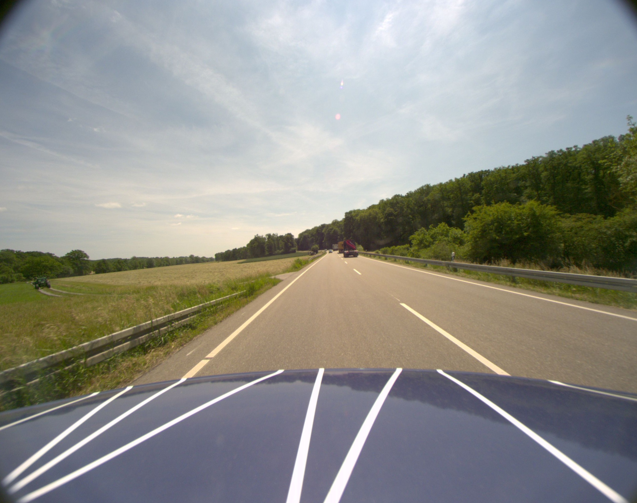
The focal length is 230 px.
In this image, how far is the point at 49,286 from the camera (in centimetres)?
5798

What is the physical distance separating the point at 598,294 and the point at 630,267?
17.3m

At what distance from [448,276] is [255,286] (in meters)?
10.1

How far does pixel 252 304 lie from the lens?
758 centimetres

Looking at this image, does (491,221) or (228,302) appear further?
(491,221)

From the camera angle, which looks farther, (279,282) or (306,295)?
(279,282)

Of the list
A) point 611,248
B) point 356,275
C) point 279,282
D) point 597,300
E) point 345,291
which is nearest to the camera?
point 597,300

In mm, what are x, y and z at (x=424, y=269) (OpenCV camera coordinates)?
(7460, 1280, 16042)

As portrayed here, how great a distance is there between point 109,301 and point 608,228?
135 ft

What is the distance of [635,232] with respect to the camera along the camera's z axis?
691 inches

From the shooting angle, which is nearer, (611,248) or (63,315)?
(611,248)

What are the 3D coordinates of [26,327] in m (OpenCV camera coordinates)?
(-17.97, 4.72, 14.36)

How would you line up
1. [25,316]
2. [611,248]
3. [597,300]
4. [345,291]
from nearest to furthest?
[597,300] < [345,291] < [611,248] < [25,316]

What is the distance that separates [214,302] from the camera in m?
6.35

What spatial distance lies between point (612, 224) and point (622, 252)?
2.27 m

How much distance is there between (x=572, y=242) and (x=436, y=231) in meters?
18.1

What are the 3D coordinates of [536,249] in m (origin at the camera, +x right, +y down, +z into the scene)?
(18.67, -0.12, 19.37)

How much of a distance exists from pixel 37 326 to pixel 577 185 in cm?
12385

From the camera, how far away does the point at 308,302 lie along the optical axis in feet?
24.7

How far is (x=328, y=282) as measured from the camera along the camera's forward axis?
39.4 feet

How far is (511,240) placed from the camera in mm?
18526

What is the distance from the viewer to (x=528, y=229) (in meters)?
19.1

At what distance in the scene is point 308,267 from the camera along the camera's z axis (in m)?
23.1
